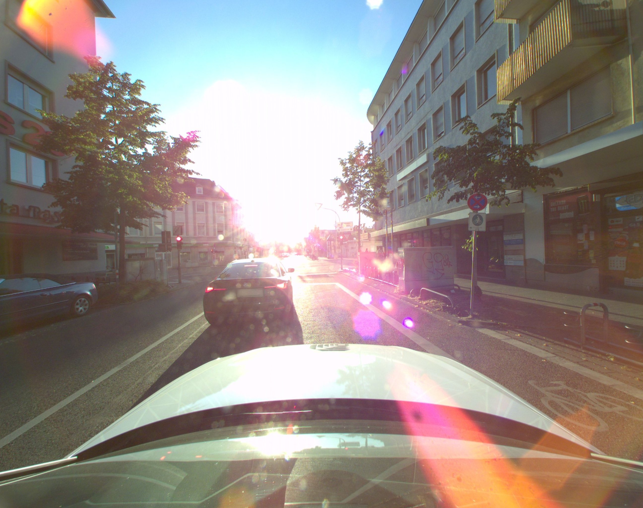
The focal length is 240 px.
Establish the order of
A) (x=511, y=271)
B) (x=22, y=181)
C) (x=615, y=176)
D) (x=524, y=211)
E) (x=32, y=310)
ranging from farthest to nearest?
(x=22, y=181) → (x=511, y=271) → (x=524, y=211) → (x=615, y=176) → (x=32, y=310)

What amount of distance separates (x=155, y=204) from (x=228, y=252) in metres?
31.9

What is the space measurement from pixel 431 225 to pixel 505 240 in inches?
150

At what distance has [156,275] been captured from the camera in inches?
481

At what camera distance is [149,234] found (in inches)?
1398

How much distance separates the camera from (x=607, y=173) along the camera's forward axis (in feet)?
22.5

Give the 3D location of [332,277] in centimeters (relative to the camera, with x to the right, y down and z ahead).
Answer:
(40, 159, 1524)

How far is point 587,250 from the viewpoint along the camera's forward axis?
7.34 metres

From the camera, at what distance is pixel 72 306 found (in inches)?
266

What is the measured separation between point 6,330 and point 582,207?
15.4 metres

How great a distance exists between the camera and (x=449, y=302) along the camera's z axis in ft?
21.5

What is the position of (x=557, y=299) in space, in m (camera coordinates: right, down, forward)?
(6.44, 1.27, 6.69)

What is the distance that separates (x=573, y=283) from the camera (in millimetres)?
7823

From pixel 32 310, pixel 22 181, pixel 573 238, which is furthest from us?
pixel 22 181

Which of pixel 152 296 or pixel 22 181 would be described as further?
pixel 22 181

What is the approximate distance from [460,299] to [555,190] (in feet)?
18.2

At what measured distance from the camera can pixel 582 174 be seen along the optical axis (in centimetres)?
746

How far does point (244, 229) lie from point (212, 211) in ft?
43.0

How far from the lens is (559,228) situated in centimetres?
820

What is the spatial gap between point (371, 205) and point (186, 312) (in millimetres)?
13268

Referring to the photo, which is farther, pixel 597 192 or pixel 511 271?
pixel 511 271

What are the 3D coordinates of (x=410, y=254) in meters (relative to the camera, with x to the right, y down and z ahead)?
(3.09, 0.07, 8.84)
